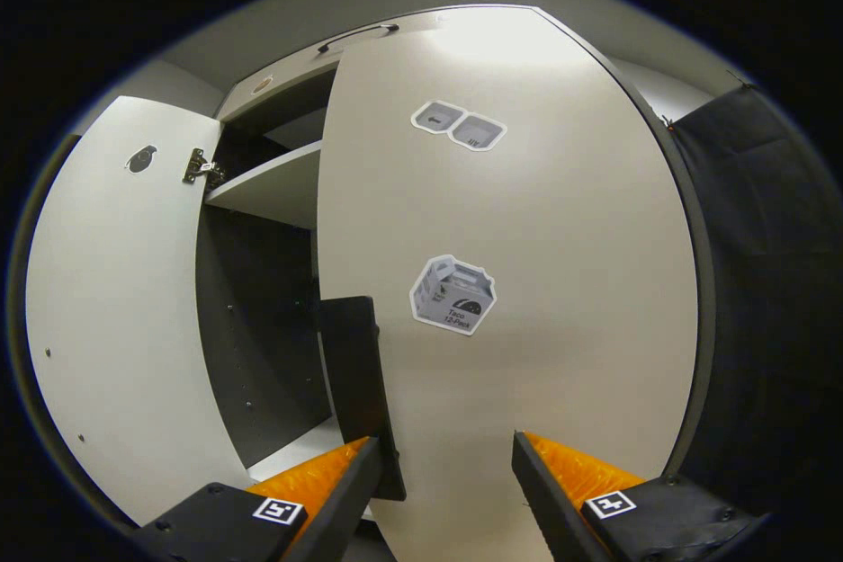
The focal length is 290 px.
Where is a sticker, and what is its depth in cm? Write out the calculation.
Location: (452, 293)
Endpoints: (418, 280), (487, 311)
Size in the image = sqrt((487 - 418)^2 + (311 - 280)^2) = 76 px
Physical size: about 4.2 cm
Distance from the camera = focal length * physical size / size in the image = 290 * 4.2 / 76 = 16.0 cm
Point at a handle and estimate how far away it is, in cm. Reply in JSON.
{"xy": [359, 386], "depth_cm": 13.6}
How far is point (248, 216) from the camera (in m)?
0.363
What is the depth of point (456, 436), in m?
0.160
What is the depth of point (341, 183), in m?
0.162
